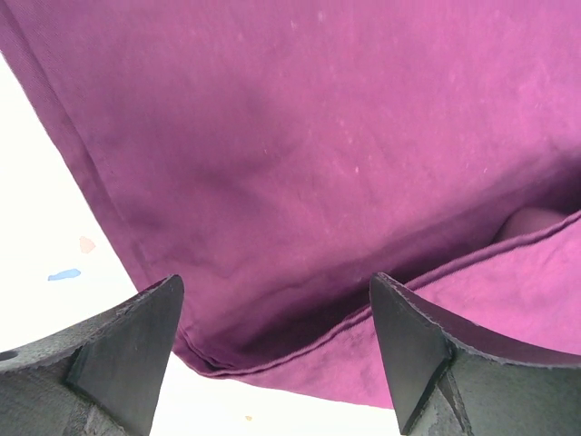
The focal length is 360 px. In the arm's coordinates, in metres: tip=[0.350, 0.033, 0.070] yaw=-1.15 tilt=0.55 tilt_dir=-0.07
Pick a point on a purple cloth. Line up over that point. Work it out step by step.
Purple cloth: pixel (270, 152)
Where the gripper would land: (253, 232)
Error right in the picture ~ 0.011 m
Error up in the picture ~ 0.044 m
Picture right, in the arm's axes = (cos(yaw), sin(yaw)) = (cos(-1.15), sin(-1.15)) = (0.408, -0.913)
Picture up, in the arm's axes = (-sin(yaw), cos(yaw)) = (0.913, 0.408)
Move = error right * picture right + error up * picture up = 0.011 * (0.408, -0.913) + 0.044 * (0.913, 0.408) = (0.045, 0.008) m
New position = tip + move = (0.350, 0.033) + (0.045, 0.008) = (0.395, 0.041) m
Distance to move = sqrt(0.045**2 + 0.008**2) = 0.046 m
Already lined up (within 0.02 m)? 0.046 >= 0.02, so no
